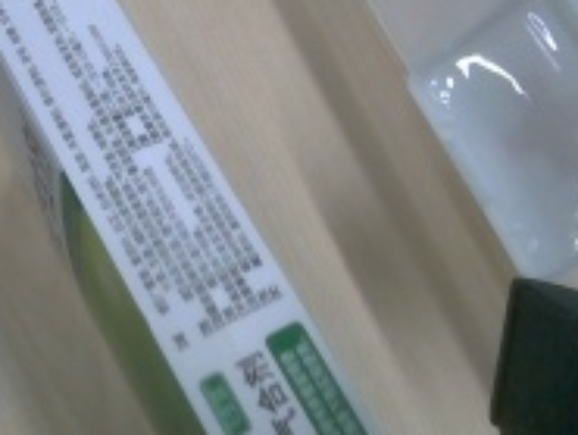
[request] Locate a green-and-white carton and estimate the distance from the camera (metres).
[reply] 192,280, 0.121 m
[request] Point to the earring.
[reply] I can't spot any earring.
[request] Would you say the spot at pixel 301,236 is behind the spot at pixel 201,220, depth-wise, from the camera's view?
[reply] yes
